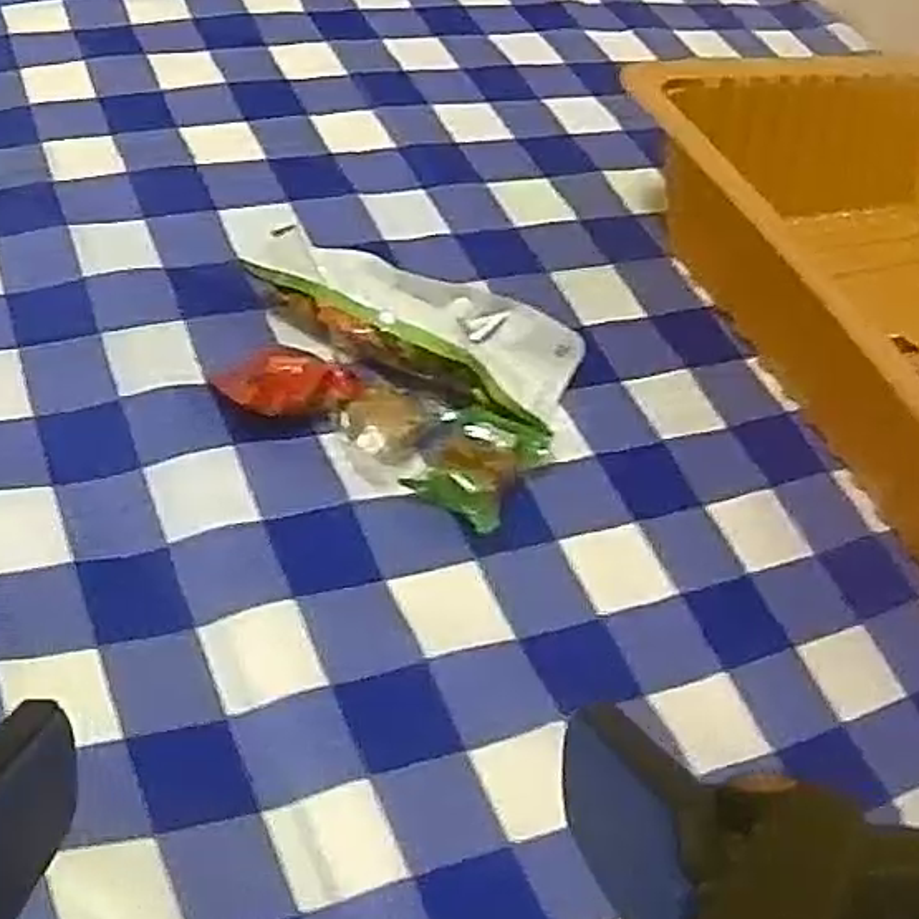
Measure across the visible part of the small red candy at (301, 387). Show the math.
True span ≈ 3.7 cm
Endpoints: (227, 369), (347, 399)
Apparent span = √((347 - 227)² + (399 - 369)²) = 124 px
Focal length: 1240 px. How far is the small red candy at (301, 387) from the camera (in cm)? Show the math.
Distance from the camera = focal length · true span / apparent span = 1240 · 3.7 / 124 = 37.0 cm
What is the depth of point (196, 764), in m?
0.294
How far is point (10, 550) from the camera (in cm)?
32.9
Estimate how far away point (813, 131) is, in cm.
46.6
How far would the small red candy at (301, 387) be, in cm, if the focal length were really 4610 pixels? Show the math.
Distance from the camera = focal length · true span / apparent span = 4610 · 3.7 / 124 = 137.6 cm
